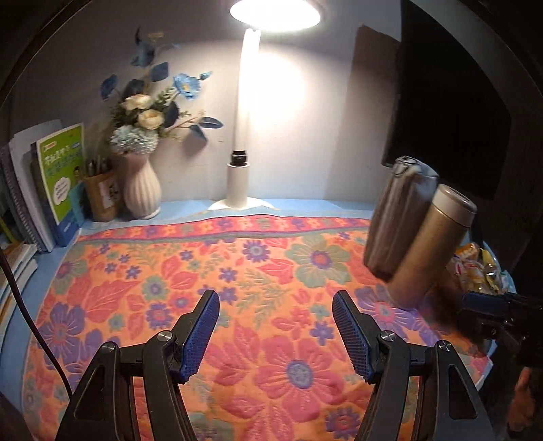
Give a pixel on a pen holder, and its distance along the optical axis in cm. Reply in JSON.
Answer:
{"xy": [100, 197], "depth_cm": 36.6}

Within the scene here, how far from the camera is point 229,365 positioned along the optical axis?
0.655ft

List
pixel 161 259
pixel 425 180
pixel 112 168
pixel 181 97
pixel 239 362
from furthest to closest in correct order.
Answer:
pixel 112 168 > pixel 181 97 > pixel 161 259 > pixel 425 180 > pixel 239 362

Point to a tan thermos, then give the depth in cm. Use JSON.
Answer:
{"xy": [431, 244], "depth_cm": 22.3}

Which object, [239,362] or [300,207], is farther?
[300,207]

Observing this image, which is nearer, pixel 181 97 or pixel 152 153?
pixel 181 97

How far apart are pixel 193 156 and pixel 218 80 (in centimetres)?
19.4

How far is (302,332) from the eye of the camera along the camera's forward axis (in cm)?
24.5

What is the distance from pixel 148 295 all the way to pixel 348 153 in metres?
0.57

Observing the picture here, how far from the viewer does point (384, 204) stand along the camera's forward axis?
28.6 cm

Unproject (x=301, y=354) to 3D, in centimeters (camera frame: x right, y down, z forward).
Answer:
(3.5, 13.8, 21.9)

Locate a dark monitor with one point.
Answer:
[451, 112]

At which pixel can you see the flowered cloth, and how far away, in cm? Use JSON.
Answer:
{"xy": [221, 271], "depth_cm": 31.7}

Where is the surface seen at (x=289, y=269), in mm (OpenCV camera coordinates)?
(29, 50, 339)

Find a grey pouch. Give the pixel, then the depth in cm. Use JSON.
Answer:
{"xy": [397, 214], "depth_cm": 26.6}

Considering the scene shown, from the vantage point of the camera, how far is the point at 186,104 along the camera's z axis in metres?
0.36

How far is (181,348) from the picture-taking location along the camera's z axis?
2.63 inches

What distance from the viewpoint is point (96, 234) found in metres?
0.33

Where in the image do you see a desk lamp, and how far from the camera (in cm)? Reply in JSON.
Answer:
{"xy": [241, 163], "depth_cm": 42.5}

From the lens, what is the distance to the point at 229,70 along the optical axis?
342 millimetres

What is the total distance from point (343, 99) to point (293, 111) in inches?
5.56

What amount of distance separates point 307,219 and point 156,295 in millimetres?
334

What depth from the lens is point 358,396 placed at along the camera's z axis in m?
0.17
